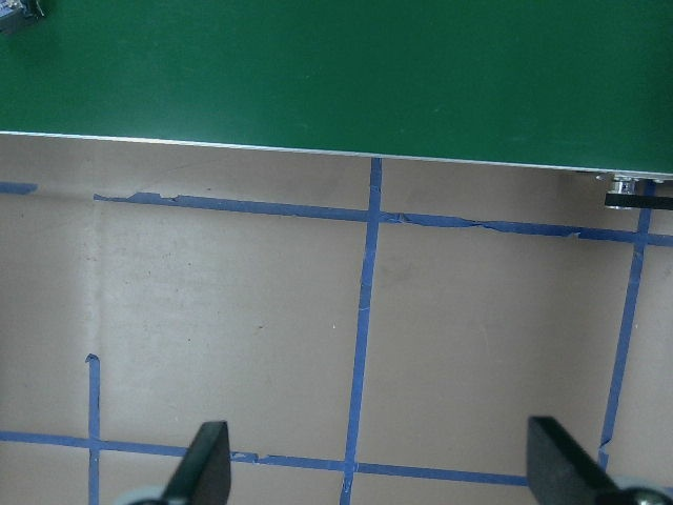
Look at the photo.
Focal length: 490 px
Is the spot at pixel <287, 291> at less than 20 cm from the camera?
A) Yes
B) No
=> B) No
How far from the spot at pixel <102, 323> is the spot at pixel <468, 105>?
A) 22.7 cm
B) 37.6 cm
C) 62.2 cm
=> B) 37.6 cm
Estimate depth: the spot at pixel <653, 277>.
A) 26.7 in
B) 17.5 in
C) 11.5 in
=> B) 17.5 in
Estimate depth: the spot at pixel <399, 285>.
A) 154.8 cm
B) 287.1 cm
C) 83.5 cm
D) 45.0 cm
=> D) 45.0 cm
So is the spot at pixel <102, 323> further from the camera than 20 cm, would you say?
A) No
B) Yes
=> B) Yes
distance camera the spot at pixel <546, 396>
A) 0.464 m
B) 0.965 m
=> A) 0.464 m
